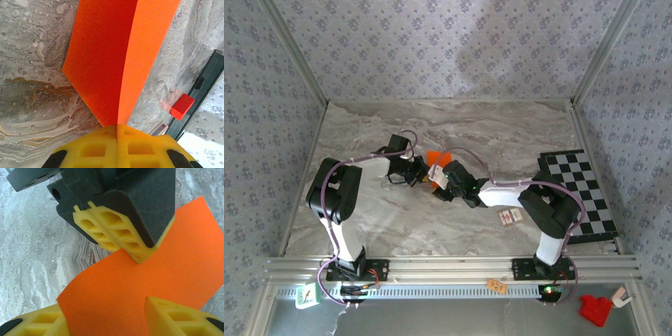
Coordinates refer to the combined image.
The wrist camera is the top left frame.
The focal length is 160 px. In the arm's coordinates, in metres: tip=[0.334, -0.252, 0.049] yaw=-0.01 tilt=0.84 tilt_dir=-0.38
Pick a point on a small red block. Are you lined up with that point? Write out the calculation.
Small red block: at (182, 106)
Spot straight below the gripper: (80, 101)
Offset right in the picture ≈ 0.247 m
Offset up in the picture ≈ -0.226 m
Picture right, in the arm's axes = (cos(yaw), sin(yaw)) = (cos(-0.01), sin(-0.01)) = (1.000, -0.010)
Picture up, in the arm's axes = (-sin(yaw), cos(yaw)) = (0.010, 1.000)
Move = offset right * picture right + offset up * picture up = 0.247 * (1.000, -0.010) + (-0.226) * (0.010, 1.000) = (0.245, -0.228) m
Goal = tip + move = (0.334, -0.252) + (0.245, -0.228) = (0.579, -0.480) m
Length of the move = sqrt(0.245^2 + (-0.228)^2) = 0.335 m
Lined up (within 0.02 m)? 0.335 >= 0.02, so no
